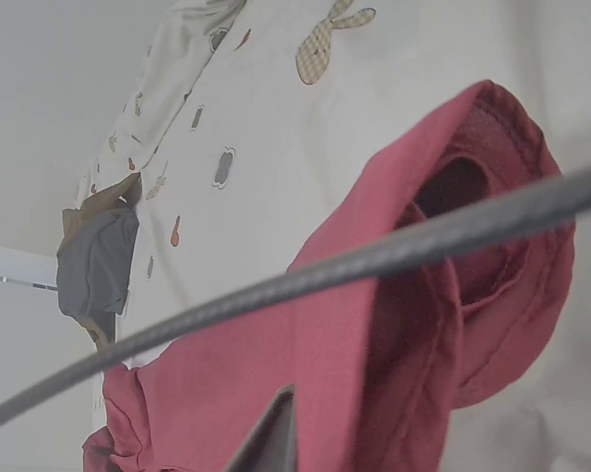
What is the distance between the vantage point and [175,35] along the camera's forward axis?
0.478 metres

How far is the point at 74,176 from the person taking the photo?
137.9cm

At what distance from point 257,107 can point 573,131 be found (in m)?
0.254

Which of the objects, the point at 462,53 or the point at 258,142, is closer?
the point at 462,53

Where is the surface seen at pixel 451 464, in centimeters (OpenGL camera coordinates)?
(5.6, -8.4, -9.1)

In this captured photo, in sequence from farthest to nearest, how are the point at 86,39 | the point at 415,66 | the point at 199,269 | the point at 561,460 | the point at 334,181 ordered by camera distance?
the point at 86,39, the point at 199,269, the point at 334,181, the point at 415,66, the point at 561,460

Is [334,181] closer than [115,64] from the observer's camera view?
Yes

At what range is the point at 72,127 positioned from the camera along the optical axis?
3.711ft

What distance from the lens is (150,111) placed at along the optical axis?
0.640 metres

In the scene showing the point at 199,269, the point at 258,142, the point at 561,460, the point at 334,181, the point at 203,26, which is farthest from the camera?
the point at 203,26

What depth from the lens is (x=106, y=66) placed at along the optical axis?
94.3cm

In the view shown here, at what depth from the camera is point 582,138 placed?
0.075 meters

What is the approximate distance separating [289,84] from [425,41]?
0.423 ft

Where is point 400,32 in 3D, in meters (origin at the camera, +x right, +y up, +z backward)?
(0.058, 0.115, -0.150)

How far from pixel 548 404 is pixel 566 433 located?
1.1cm

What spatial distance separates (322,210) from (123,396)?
385mm

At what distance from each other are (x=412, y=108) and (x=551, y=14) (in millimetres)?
76

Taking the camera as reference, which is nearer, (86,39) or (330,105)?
(330,105)

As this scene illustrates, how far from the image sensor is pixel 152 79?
58.1cm

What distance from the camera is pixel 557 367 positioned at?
0.241ft

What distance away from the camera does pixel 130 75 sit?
39.08 inches

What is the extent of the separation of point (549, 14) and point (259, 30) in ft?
1.068

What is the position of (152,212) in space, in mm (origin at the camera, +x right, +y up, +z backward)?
(-265, 41, -549)
